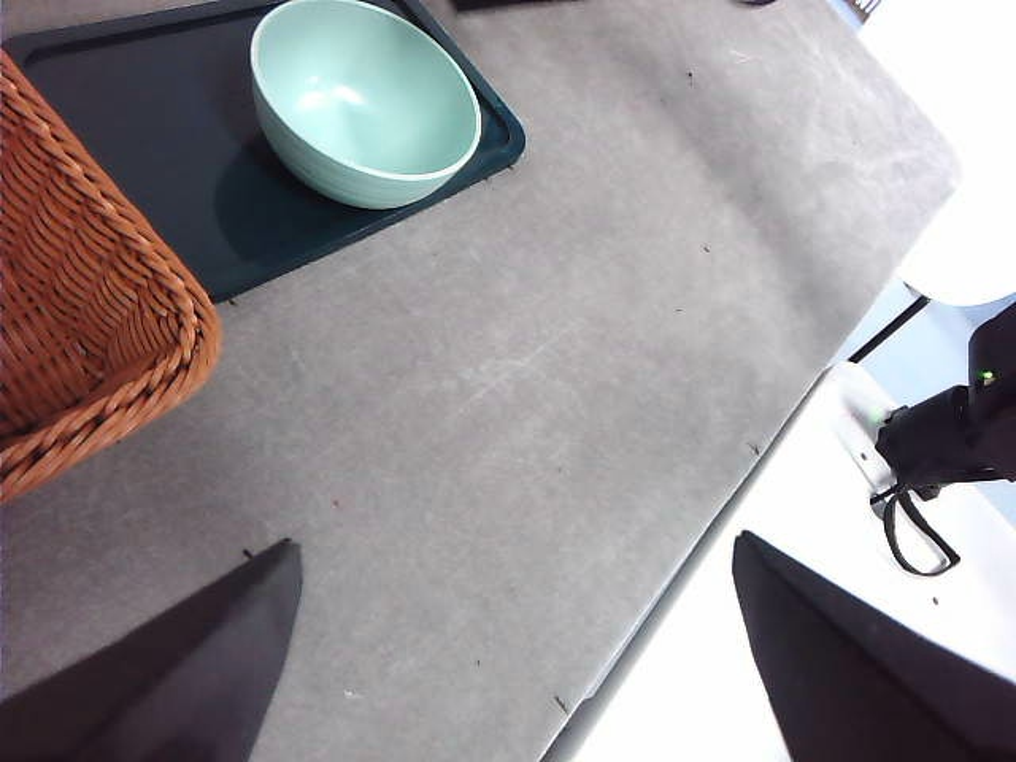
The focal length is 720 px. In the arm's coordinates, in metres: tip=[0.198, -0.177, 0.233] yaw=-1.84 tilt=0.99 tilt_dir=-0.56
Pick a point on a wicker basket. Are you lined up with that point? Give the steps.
Wicker basket: pixel (107, 321)
Where the gripper would land if lowered straight down: (309, 722)
Error right in the picture ≈ -0.108 m
Error up in the picture ≈ 0.137 m
Picture right, in the arm's axes = (cos(yaw), sin(yaw)) = (cos(-1.84), sin(-1.84)) = (-0.266, -0.964)
Picture up, in the arm's axes = (-sin(yaw), cos(yaw)) = (0.964, -0.266)
Move = error right × picture right + error up × picture up = -0.108 × (-0.266, -0.964) + 0.137 × (0.964, -0.266) = (0.161, 0.068) m
Target = tip + move = (0.198, -0.177) + (0.161, 0.068) = (0.359, -0.109) m
Length of the move = √(0.161² + 0.068²) = 0.175 m
Lined up (within 0.02 m)? 0.175 ≥ 0.02, so no
